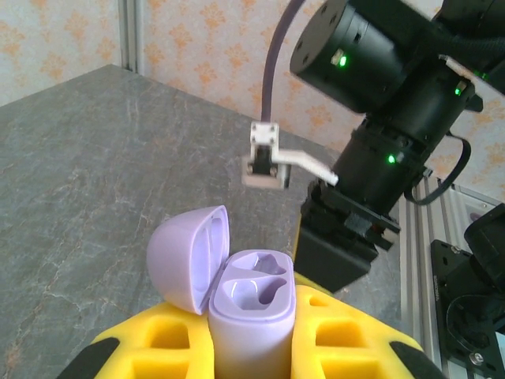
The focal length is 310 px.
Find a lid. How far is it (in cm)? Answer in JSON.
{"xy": [188, 248], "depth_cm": 6.8}
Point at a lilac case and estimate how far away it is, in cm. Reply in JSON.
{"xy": [246, 290], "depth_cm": 7.8}
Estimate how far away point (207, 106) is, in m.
0.681
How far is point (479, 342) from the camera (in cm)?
38.1
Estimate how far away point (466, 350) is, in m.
0.371
